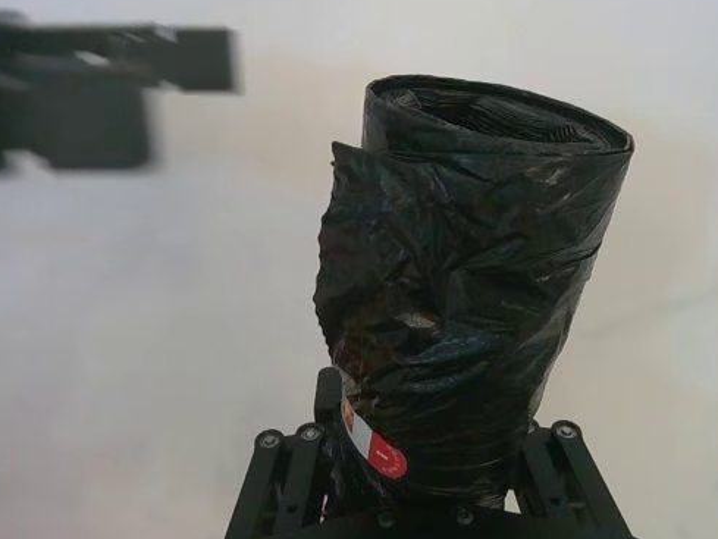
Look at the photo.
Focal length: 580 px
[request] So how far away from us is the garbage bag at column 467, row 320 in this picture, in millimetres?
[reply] Estimated at 95 mm.
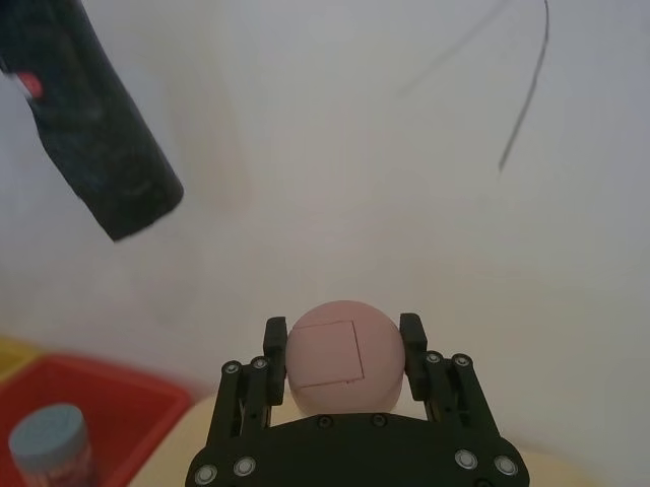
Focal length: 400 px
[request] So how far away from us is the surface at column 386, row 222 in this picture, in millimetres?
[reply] Estimated at 284 mm.
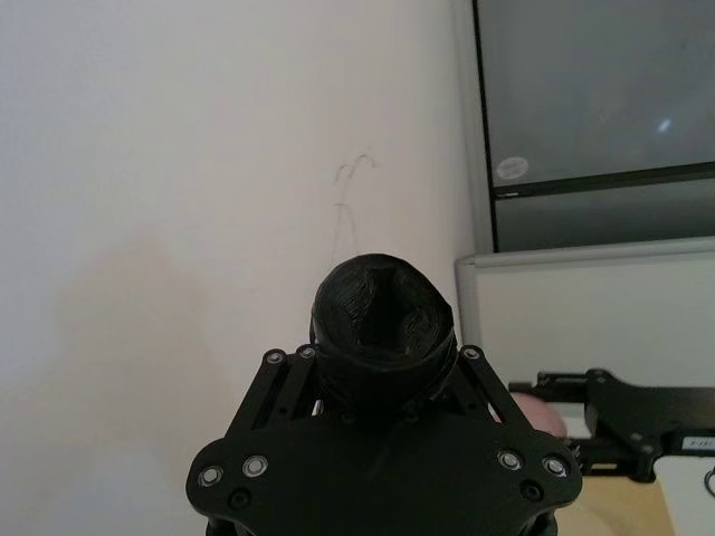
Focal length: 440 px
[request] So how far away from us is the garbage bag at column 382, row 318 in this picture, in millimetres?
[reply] Estimated at 141 mm.
